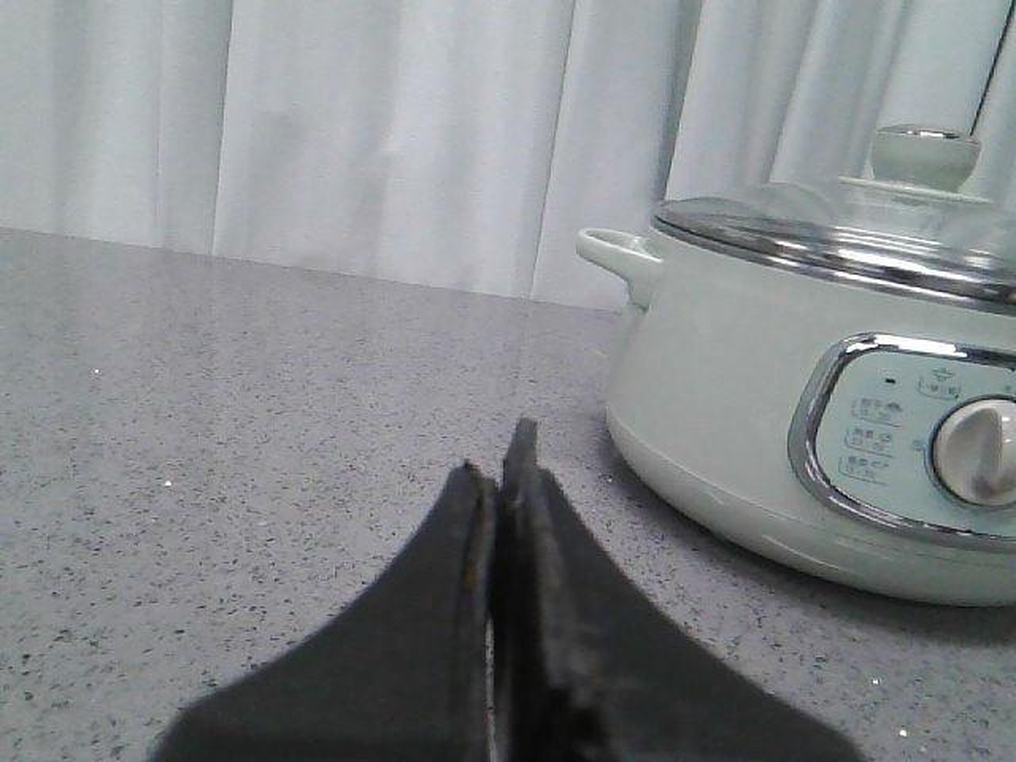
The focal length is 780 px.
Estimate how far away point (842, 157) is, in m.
0.774
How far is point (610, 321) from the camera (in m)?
0.750
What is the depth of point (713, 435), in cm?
32.9
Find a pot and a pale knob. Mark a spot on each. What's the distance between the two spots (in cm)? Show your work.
Pot: at (762, 397), depth ≈ 31.2 cm
Pale knob: at (926, 154), depth ≈ 36.1 cm
Difference across the image ≈ 14.1 cm
Depth difference = 36.1 - 31.2 = 4.9 cm
Distance = sqrt(difference across the image^2 + depth difference^2) = sqrt(14.1^2 + 4.9^2) = 14.9 cm
